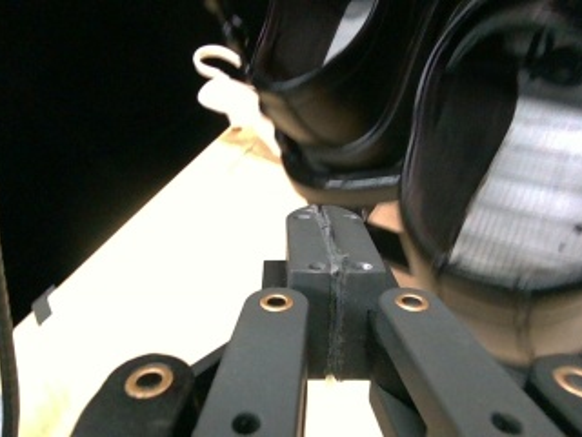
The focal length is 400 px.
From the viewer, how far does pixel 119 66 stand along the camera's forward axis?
3.249 ft

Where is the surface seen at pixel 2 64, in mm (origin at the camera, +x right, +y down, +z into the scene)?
(-608, -324, 820)

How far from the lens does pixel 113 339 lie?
15.72 inches

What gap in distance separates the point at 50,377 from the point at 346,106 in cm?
40.2

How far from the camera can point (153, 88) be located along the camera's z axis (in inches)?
42.19

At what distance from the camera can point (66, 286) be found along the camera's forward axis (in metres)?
0.485

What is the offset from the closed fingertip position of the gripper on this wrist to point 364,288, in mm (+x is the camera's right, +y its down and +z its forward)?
(7, 6, -30)

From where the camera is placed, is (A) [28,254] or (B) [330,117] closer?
(B) [330,117]

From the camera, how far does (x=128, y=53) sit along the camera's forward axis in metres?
0.992

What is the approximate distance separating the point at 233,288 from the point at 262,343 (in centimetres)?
32.6

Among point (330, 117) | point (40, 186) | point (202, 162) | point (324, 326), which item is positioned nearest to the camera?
point (324, 326)

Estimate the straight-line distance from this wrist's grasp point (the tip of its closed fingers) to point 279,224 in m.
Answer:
0.301

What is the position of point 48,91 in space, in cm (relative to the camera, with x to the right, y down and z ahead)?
(-55.9, -29.1, 89.7)

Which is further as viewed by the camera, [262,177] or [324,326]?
[262,177]

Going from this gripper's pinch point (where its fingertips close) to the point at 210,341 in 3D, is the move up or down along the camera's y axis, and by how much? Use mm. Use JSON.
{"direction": "down", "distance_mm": 102}

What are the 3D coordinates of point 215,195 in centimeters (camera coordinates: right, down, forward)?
(-9.3, -2.8, 48.4)

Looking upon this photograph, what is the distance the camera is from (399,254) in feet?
1.066

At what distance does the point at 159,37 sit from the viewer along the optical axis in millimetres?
1033

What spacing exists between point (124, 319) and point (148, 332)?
4.1cm

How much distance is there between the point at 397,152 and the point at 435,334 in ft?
0.642

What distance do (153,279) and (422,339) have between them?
16.11 inches

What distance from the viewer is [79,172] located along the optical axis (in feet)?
3.284

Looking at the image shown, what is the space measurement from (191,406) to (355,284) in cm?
4.1

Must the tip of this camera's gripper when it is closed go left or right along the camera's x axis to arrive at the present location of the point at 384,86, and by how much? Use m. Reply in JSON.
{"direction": "right", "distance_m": 0.044}

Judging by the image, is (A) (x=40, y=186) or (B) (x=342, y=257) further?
(A) (x=40, y=186)

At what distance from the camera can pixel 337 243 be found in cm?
9.7

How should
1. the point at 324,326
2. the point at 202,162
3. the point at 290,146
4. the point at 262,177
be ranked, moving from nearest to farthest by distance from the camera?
the point at 324,326, the point at 290,146, the point at 262,177, the point at 202,162
